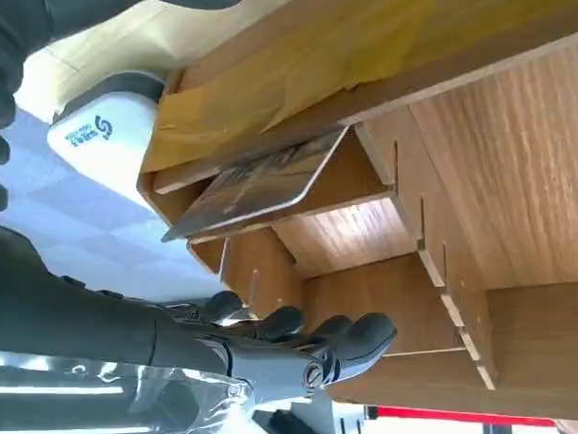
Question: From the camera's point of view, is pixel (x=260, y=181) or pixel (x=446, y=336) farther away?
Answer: pixel (x=446, y=336)

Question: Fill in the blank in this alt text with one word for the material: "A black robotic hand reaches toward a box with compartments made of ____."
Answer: Wood

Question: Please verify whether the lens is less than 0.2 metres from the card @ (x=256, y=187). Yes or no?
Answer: yes

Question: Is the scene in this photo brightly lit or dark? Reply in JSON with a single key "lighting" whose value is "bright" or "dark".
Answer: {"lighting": "bright"}

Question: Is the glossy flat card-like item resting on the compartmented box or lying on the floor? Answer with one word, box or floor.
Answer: Box

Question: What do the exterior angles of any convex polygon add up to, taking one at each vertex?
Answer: They always add up to 360 degrees.

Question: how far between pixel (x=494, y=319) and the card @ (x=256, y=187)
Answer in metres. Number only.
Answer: 0.159

